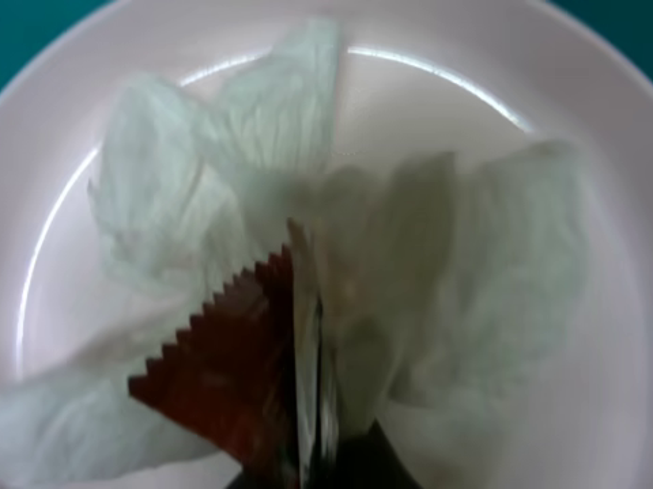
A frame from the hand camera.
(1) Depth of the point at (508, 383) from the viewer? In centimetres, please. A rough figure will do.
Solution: The point at (508, 383) sits about 9 cm away.
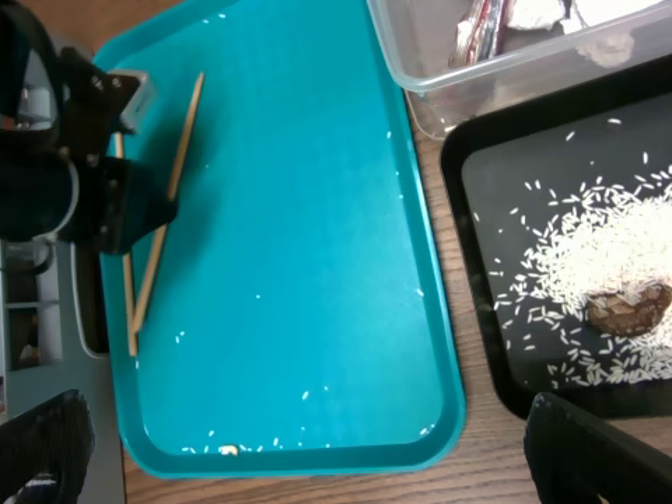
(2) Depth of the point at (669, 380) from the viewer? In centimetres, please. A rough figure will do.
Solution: The point at (669, 380) sits about 28 cm away.
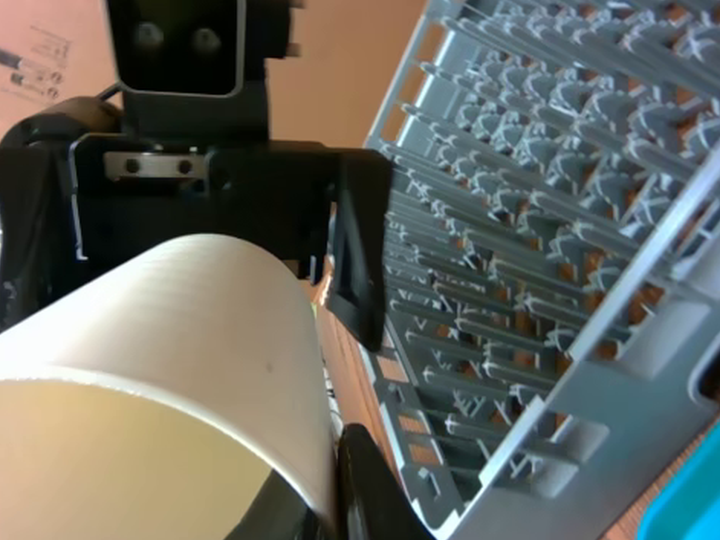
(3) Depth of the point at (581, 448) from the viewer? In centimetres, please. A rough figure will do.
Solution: The point at (581, 448) sits about 29 cm away.
